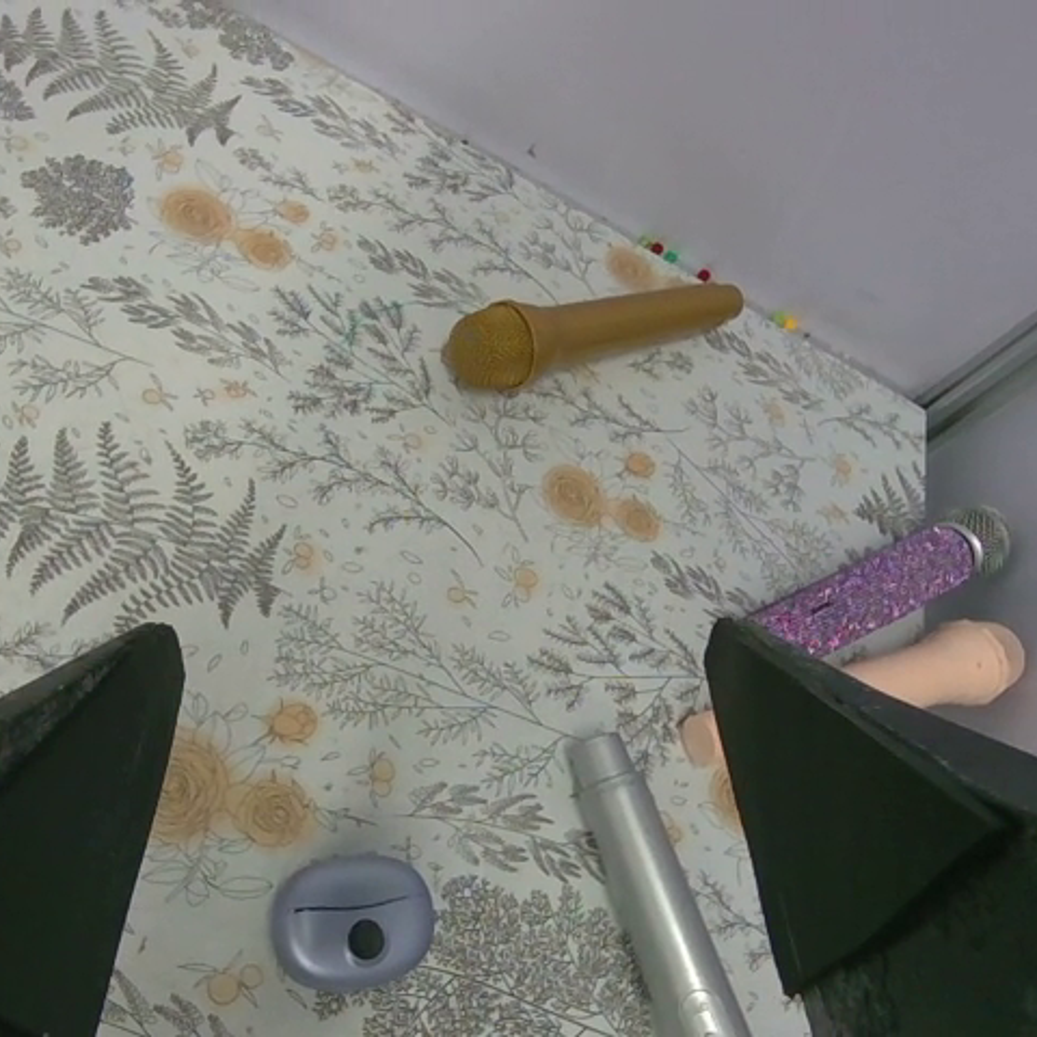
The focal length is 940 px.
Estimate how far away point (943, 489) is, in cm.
67.0
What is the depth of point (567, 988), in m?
0.40
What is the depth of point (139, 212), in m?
0.50
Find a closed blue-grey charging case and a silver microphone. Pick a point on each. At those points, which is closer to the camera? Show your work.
Closed blue-grey charging case: at (353, 919), depth: about 35.1 cm
Silver microphone: at (636, 876), depth: about 40.4 cm
Comparison: 35.1 < 40.4
Closer: closed blue-grey charging case
